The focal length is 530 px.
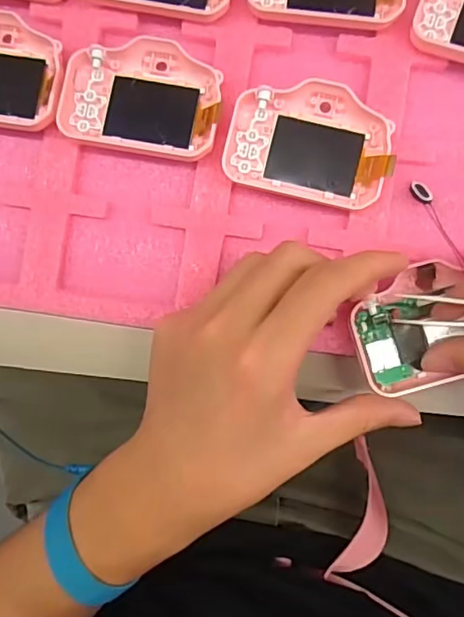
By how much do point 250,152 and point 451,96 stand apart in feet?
0.39

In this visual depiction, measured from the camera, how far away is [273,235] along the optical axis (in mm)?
288

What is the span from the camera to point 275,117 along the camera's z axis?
0.28 m

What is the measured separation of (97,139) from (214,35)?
0.285 ft

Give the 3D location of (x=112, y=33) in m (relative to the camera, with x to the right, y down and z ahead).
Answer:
(-0.068, -0.157, 0.295)

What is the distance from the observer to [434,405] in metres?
0.31

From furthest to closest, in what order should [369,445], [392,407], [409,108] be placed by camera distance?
[369,445] > [409,108] > [392,407]

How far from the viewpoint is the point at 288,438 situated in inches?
9.64

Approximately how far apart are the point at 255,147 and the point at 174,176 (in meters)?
0.05

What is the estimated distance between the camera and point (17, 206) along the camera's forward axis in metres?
0.30

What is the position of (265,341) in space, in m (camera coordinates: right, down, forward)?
(0.014, 0.014, 0.220)

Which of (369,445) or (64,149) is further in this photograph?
(369,445)

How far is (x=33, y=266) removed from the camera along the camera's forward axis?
296 millimetres

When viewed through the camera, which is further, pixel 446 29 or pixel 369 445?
pixel 369 445

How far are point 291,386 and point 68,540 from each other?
143mm

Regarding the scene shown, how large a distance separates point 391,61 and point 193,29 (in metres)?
0.11

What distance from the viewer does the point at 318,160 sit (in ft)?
0.93

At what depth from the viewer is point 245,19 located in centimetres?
28.5

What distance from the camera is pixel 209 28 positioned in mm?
286

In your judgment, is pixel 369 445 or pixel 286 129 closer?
pixel 286 129

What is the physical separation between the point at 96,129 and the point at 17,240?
7.7 centimetres

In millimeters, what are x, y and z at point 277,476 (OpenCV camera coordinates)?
(21, 77, 249)

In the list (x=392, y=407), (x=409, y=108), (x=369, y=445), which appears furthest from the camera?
(x=369, y=445)
